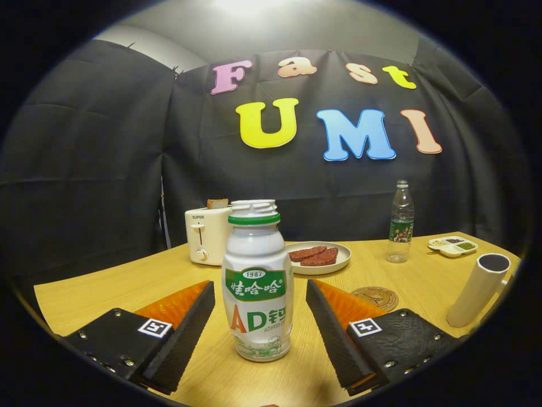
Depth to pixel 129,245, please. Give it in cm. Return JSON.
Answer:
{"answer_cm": 66.7}
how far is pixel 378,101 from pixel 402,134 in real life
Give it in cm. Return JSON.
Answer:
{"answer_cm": 23.7}
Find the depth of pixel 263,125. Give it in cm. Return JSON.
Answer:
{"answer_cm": 79.7}
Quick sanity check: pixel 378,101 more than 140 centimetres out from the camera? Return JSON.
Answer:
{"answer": false}
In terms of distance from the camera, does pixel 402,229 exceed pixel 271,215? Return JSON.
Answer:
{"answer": true}
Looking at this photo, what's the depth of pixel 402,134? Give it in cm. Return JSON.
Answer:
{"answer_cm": 67.7}
